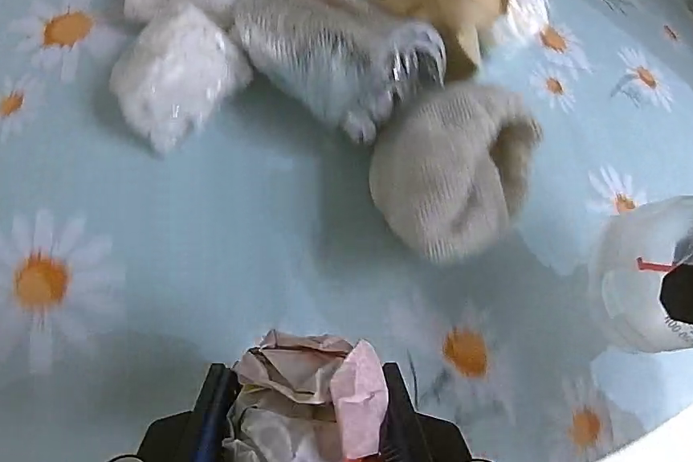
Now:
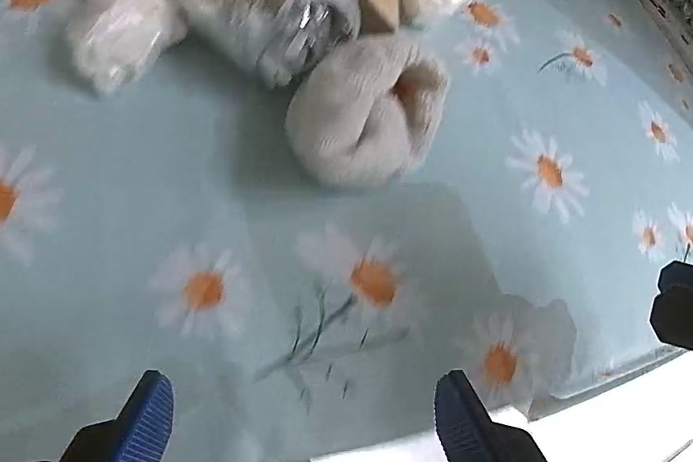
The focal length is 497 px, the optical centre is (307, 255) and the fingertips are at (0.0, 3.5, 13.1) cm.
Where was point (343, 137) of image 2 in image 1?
[447, 209]
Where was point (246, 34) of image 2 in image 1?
[328, 85]
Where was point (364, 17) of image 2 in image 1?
[449, 58]
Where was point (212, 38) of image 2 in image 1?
[282, 83]
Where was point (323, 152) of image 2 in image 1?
[424, 225]
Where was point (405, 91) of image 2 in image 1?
[500, 147]
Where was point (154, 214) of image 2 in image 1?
[231, 293]
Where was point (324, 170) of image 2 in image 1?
[425, 246]
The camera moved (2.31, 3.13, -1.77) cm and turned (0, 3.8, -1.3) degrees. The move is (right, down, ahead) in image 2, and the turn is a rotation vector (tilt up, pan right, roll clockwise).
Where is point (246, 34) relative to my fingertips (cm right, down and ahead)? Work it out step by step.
Match in image 1: (328, 85)
Lens distortion: too large to triangulate
Estimated depth ≈ 19.6 cm
Right of the camera ≈ -2.6 cm
Down from the camera ≈ -9.4 cm
From the fingertips = (right, down, depth) - fingertips = (-2.6, -9.4, 19.6) - (0.0, 3.5, 13.1) = (-2.6, -12.9, 6.5) cm
Between the fingers? no
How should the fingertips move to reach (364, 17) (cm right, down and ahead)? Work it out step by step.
Match in image 1: (449, 58)
Lens distortion: too large to triangulate
Estimated depth ≈ 21.9 cm
Right of the camera ≈ 2.7 cm
Down from the camera ≈ -11.5 cm
From the fingertips = (right, down, depth) - fingertips = (2.7, -11.5, 21.9) - (0.0, 3.5, 13.1) = (2.7, -15.0, 8.8) cm
Between the fingers? no
